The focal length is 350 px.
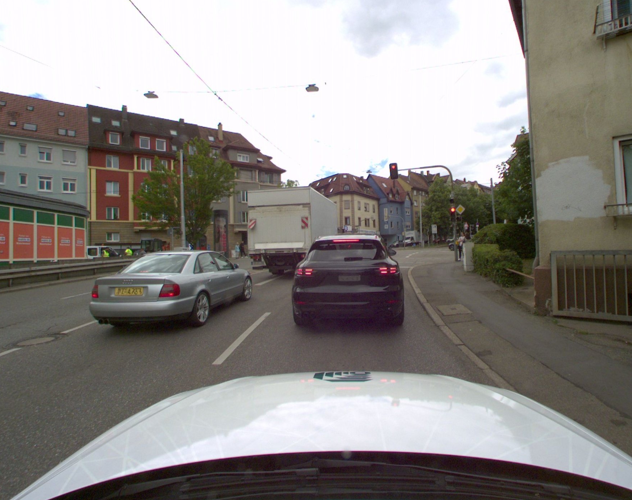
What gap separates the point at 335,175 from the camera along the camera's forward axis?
248 ft

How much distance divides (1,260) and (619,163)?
20.0 metres

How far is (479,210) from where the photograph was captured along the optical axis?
216 feet

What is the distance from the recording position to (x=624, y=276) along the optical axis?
524 cm

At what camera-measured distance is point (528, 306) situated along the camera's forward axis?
6315 millimetres

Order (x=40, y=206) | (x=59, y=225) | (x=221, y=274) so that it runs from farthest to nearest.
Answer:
(x=59, y=225) → (x=40, y=206) → (x=221, y=274)

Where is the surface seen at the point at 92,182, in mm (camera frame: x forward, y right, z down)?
(44793, -27378, -8306)

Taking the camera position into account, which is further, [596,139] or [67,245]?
[67,245]

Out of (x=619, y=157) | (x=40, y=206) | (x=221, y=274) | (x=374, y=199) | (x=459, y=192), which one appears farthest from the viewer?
(x=374, y=199)

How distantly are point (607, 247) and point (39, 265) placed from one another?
58.9 feet

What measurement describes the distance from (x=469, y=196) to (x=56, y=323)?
232 feet

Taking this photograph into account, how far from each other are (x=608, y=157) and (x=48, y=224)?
20.9 m

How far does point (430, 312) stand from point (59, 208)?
18514 mm

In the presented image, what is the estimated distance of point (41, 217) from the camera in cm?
1680

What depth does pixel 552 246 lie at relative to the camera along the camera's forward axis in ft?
19.6

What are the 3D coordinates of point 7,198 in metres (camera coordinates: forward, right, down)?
(14.99, -12.47, -2.10)

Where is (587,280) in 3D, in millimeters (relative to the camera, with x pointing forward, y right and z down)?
(5560, 4556, 510)

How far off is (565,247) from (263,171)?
54.7 metres

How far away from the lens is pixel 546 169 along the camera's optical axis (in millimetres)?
5990

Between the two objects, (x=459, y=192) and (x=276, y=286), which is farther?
(x=459, y=192)

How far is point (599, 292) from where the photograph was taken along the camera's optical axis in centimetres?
547

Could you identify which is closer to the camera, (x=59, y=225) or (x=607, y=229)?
(x=607, y=229)

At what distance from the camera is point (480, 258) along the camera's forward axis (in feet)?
34.7
